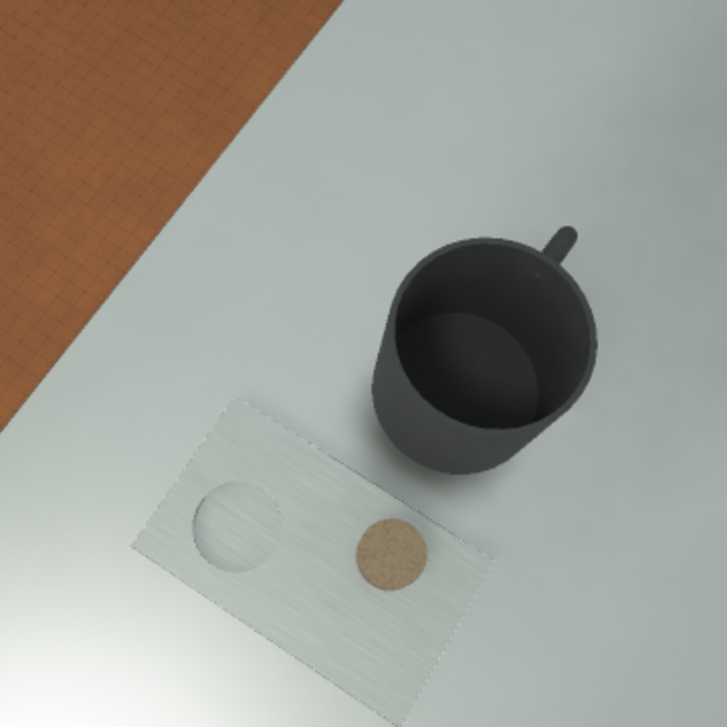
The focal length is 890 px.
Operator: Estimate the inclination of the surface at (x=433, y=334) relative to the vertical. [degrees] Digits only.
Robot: 90
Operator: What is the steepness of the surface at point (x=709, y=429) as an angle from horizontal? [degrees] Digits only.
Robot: 0
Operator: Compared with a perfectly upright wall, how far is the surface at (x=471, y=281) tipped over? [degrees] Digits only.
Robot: 0
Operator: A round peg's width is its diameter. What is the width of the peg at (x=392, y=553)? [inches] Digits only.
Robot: 1.3
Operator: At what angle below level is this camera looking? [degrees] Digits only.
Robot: 73
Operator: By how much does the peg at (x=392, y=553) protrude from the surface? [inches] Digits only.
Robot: 0.7
